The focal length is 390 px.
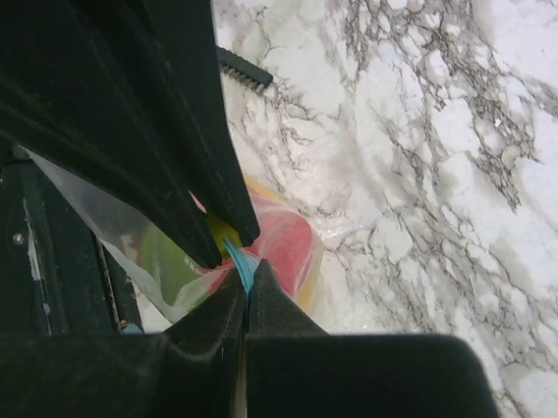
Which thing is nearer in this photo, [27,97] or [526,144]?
[27,97]

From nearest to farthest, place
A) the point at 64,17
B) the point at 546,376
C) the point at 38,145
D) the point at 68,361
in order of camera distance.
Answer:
the point at 68,361
the point at 64,17
the point at 38,145
the point at 546,376

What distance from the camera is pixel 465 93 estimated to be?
0.398 meters

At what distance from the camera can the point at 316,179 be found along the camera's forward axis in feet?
1.281

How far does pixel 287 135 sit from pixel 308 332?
34.0cm

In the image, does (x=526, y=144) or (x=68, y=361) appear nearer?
(x=68, y=361)

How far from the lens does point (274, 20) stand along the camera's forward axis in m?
0.433

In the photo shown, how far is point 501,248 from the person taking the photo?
36.3 centimetres

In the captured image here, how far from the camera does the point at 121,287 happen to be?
39.2 centimetres

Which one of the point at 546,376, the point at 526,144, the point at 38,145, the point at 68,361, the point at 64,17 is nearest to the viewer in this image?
the point at 68,361

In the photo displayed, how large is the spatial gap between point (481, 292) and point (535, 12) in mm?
302

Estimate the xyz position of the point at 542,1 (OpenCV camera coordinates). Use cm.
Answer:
(27.9, -21.9, 41.4)

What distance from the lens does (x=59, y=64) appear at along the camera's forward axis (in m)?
0.063

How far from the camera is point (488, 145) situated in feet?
1.263

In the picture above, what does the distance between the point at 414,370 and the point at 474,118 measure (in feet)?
1.374

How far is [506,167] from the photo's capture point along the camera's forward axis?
37.9 cm

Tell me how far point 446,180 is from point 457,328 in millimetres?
140

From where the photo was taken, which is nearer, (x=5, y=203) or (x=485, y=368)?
(x=485, y=368)

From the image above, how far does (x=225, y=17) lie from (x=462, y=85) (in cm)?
26.8

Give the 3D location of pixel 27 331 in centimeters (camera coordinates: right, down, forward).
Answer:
(-25.4, 12.3, 37.6)

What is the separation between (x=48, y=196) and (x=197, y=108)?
39.5 cm

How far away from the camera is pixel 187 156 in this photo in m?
0.094

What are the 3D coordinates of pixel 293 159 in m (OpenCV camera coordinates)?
(0.014, -0.051, 0.396)
